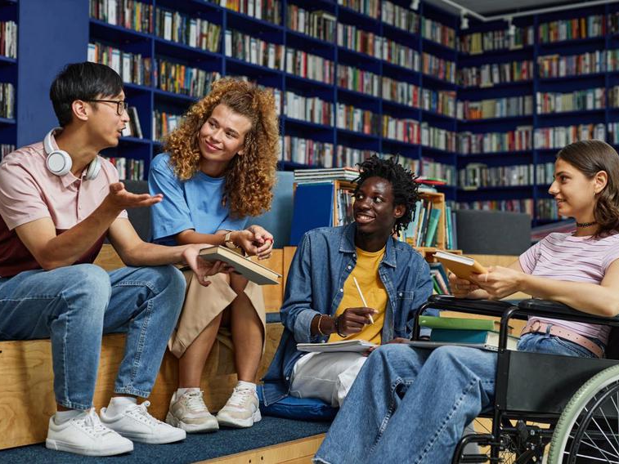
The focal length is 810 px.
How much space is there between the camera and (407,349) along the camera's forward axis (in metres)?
1.80

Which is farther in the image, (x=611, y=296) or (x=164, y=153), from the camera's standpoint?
(x=164, y=153)

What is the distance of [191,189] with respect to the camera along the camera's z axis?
2320 millimetres

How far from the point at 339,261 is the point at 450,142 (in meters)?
6.34

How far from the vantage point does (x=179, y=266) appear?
2237 millimetres

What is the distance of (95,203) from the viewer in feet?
6.57

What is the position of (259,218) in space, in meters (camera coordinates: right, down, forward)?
(-0.21, -0.06, 3.39)

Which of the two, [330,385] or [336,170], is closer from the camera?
[330,385]

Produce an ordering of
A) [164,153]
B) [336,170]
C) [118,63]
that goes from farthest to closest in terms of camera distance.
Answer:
[118,63]
[336,170]
[164,153]

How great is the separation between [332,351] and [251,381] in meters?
0.24

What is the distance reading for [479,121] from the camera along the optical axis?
859 centimetres

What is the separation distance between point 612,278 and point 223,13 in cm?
475

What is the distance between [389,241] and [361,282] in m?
0.16

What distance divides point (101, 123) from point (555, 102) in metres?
6.83

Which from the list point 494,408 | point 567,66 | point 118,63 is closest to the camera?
point 494,408

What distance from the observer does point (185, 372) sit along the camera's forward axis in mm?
2143

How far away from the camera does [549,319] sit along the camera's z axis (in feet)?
6.28

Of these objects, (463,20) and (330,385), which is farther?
(463,20)

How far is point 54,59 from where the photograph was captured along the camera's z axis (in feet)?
15.9

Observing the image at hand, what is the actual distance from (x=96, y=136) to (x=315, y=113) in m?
4.97

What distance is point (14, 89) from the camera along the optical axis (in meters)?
4.75

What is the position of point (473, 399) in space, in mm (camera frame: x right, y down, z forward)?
(327, 336, 1620)

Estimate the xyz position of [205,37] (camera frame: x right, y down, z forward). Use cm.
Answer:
(-76, -142, 595)
